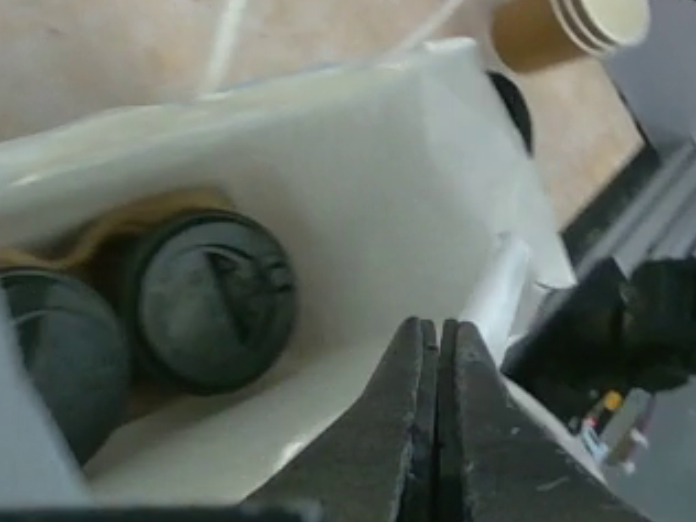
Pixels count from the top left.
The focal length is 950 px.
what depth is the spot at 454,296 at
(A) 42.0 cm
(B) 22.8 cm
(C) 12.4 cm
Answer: A
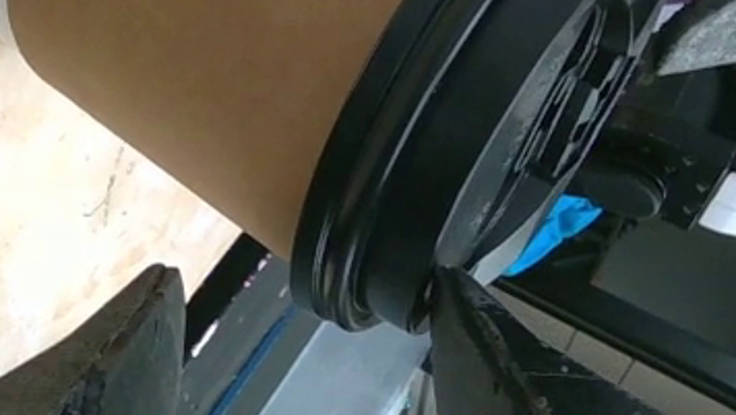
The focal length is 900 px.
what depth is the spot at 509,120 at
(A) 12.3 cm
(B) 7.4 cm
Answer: A
